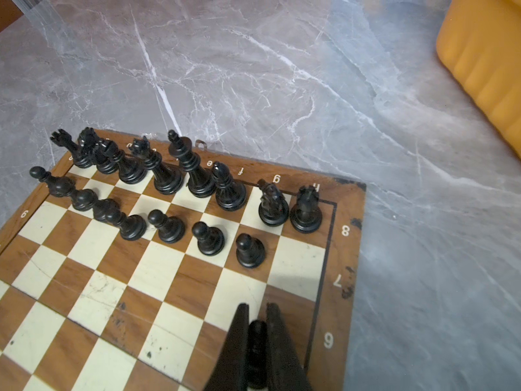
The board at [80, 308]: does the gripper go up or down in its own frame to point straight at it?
down
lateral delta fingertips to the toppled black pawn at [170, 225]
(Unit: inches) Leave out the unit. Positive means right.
-1.9
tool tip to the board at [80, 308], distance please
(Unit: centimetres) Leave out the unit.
10.4
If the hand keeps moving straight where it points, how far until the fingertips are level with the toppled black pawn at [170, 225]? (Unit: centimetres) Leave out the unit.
4.5
